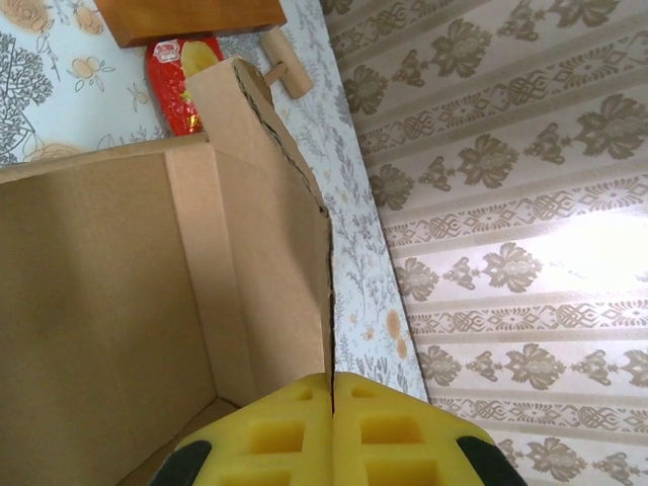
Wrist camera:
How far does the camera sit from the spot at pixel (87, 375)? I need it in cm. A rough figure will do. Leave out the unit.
21
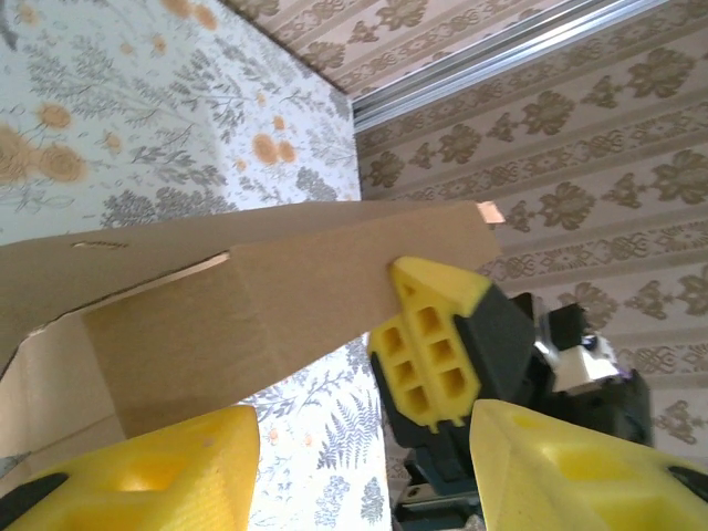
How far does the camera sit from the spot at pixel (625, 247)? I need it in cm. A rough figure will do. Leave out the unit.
54
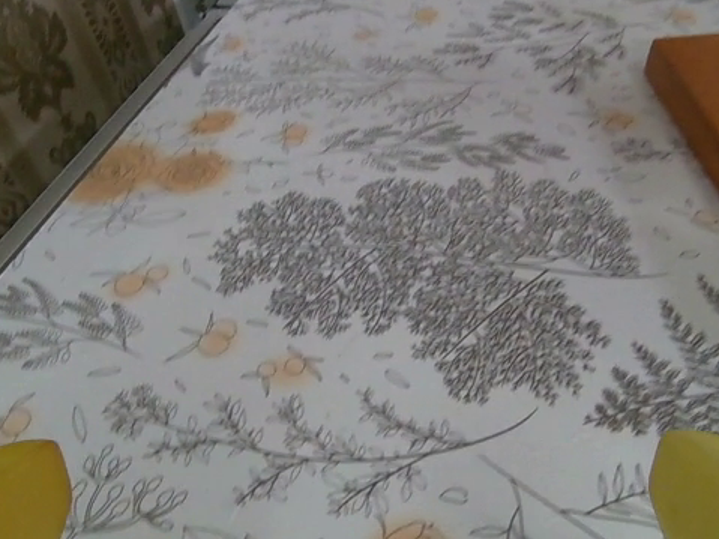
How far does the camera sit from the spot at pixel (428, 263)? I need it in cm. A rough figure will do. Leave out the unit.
21
